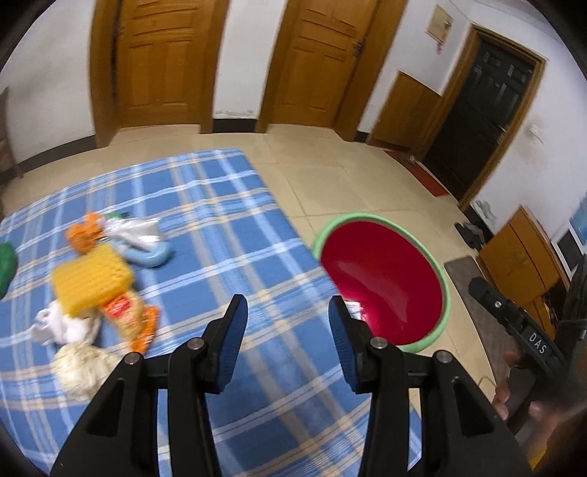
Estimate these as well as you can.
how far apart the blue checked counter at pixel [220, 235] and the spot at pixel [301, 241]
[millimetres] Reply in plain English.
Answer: The Euclidean distance from the blue checked counter at pixel [220, 235] to the spot at pixel [301, 241] measures 99 mm.
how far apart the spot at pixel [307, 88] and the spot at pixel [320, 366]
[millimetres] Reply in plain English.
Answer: The Euclidean distance from the spot at pixel [307, 88] to the spot at pixel [320, 366] measures 2129 mm.
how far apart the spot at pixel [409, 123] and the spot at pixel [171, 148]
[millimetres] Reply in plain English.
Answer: The Euclidean distance from the spot at pixel [409, 123] to the spot at pixel [171, 148] measures 2303 mm.
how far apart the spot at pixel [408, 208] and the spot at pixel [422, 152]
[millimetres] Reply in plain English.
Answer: The Euclidean distance from the spot at pixel [408, 208] to the spot at pixel [422, 152] measures 1312 mm.
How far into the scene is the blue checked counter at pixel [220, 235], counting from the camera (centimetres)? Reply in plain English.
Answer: The range from the camera to the blue checked counter at pixel [220, 235] is 25.8 cm.
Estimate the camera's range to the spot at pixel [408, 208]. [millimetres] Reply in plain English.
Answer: Looking through the camera, the spot at pixel [408, 208] is about 1498 mm away.
